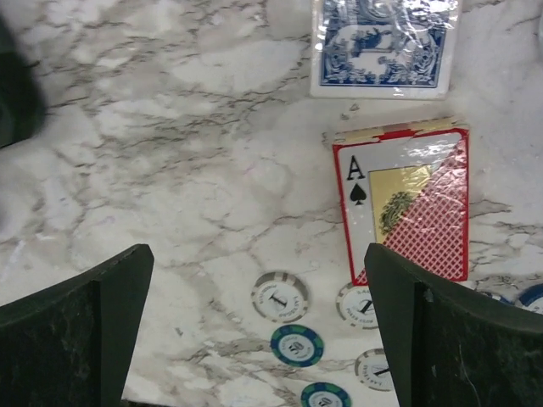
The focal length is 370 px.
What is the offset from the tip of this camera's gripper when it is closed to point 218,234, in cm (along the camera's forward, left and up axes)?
(10.2, 3.1, -0.1)

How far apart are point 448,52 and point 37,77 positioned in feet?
0.779

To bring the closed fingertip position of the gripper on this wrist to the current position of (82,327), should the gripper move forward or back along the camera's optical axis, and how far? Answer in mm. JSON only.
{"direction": "back", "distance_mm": 54}

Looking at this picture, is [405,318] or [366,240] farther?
[366,240]

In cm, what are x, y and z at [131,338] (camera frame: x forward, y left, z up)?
(12.7, 4.9, -4.7)

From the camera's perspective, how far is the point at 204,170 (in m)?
0.234

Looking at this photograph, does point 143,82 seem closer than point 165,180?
Yes

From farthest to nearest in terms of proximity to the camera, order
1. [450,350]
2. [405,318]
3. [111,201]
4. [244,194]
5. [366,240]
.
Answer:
[111,201]
[244,194]
[366,240]
[405,318]
[450,350]

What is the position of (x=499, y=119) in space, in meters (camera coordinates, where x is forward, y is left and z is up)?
(0.188, -0.117, 0.044)

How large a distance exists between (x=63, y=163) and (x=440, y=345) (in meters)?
0.257

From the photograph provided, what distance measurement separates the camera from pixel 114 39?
21.2 cm

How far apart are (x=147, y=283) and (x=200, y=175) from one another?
0.104 meters

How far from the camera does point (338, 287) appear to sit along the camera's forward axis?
0.816 feet

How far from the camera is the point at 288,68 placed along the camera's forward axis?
0.199 m

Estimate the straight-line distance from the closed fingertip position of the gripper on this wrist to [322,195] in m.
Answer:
0.087

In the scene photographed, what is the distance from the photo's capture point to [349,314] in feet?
0.837

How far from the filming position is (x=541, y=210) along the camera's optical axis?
202 millimetres

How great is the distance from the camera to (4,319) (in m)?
0.077

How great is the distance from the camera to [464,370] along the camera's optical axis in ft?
0.240

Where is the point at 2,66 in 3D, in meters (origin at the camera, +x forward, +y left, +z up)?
(0.208, 0.153, 0.078)

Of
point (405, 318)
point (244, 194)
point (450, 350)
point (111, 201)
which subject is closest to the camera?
point (450, 350)

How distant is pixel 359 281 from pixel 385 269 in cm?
10.0

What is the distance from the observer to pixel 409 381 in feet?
0.338

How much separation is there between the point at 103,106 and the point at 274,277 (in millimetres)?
157

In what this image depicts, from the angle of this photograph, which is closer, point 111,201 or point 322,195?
point 322,195

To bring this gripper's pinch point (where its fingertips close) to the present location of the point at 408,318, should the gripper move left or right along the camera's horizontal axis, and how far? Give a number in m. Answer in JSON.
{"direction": "right", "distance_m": 0.043}

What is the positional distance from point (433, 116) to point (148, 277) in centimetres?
16.2
